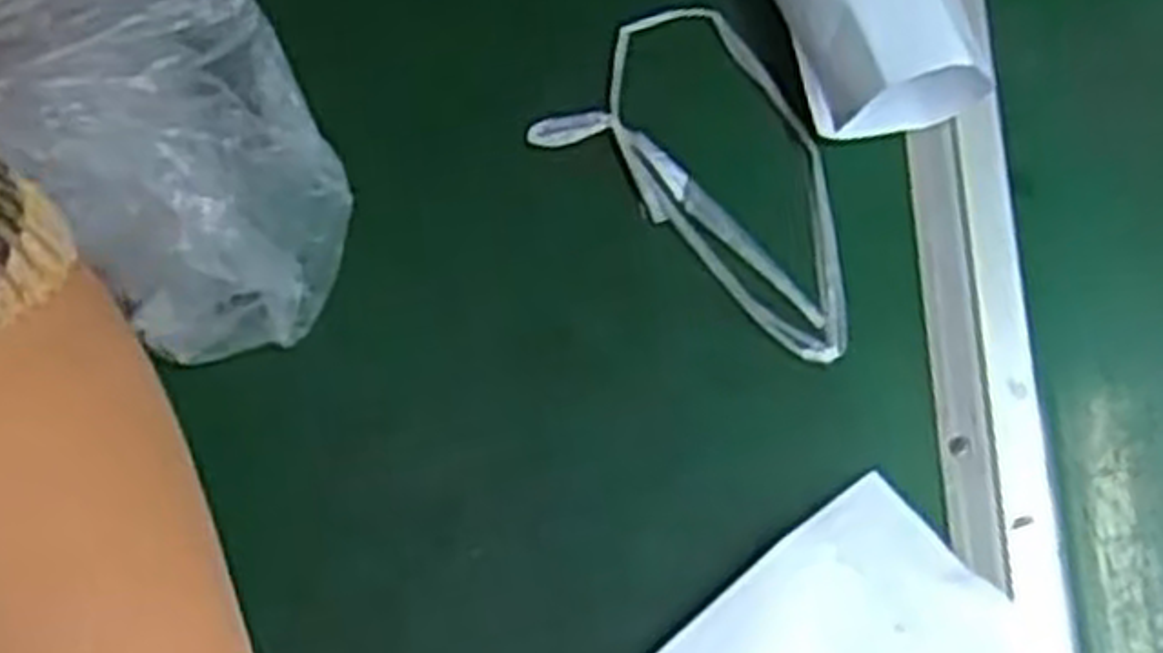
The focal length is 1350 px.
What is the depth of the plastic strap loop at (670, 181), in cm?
57.2
